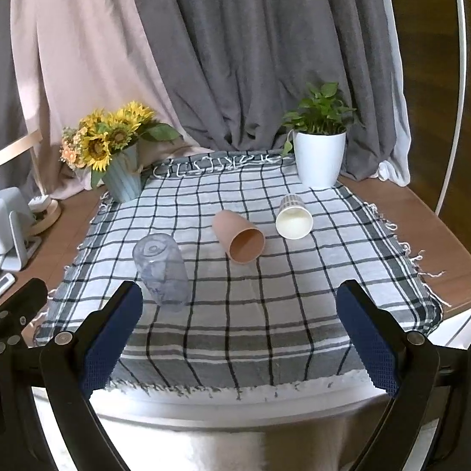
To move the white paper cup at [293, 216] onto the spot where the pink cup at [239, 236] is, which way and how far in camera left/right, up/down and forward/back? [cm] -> left by 10.5 / down by 3.6 / back by 1.8
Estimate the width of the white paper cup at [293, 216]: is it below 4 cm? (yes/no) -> No.
